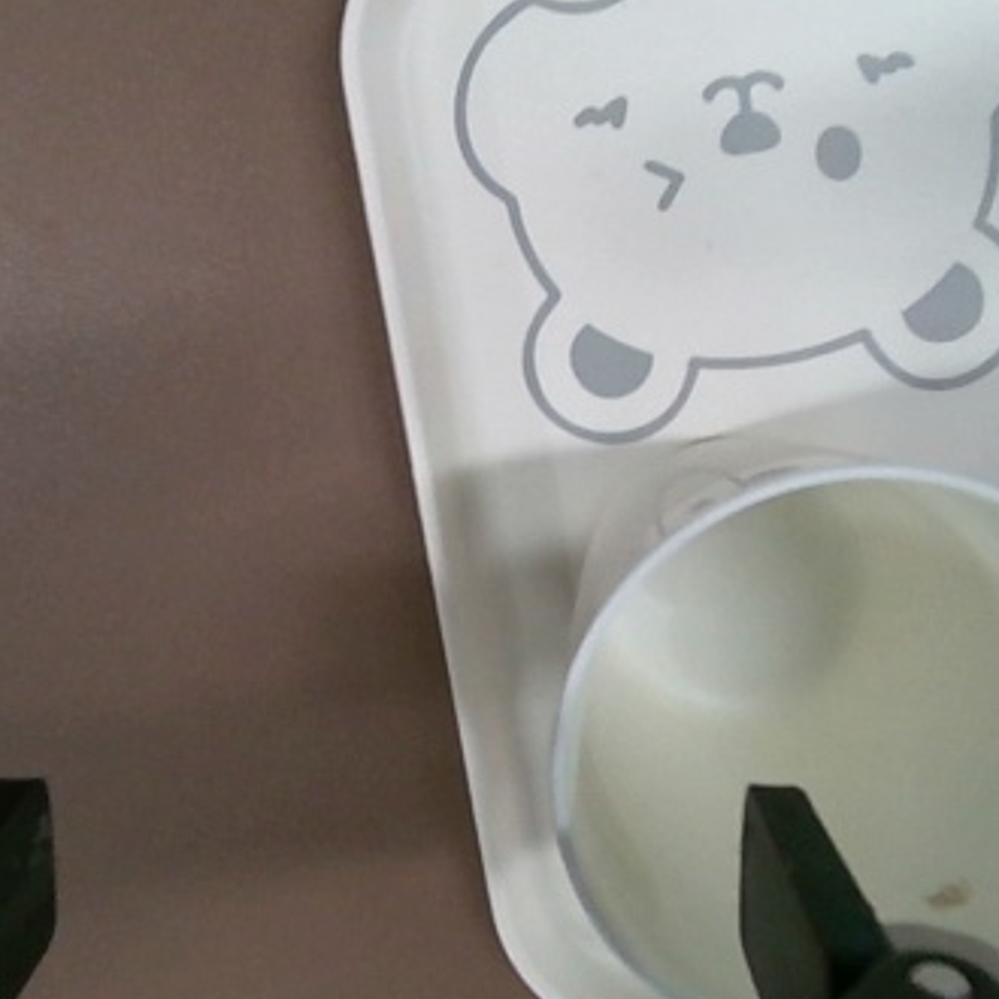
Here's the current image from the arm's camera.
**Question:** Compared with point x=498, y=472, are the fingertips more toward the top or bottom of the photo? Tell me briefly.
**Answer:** The fingertips are closer to the bottom edge than point x=498, y=472.

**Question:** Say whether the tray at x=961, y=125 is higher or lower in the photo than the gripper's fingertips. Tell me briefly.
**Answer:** The tray at x=961, y=125 is higher in the photo.

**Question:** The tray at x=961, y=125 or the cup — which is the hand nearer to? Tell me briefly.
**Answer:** closer: the cup

